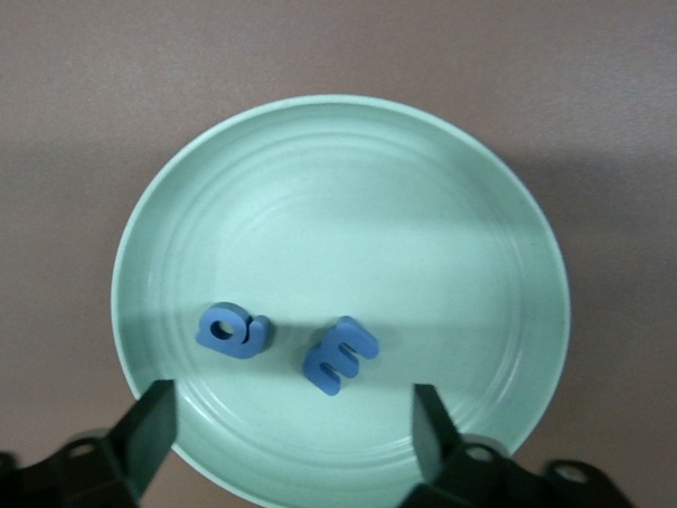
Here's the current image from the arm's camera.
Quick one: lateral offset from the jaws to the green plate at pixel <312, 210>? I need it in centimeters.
right: 0.6

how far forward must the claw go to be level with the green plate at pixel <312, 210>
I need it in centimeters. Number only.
4.3

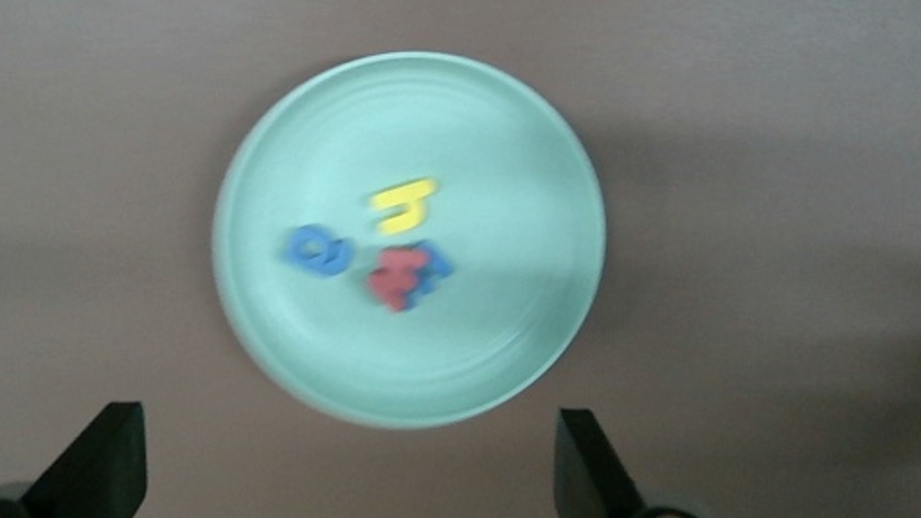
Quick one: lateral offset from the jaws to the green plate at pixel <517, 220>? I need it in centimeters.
right: 7.6

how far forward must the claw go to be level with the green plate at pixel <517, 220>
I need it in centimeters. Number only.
22.1

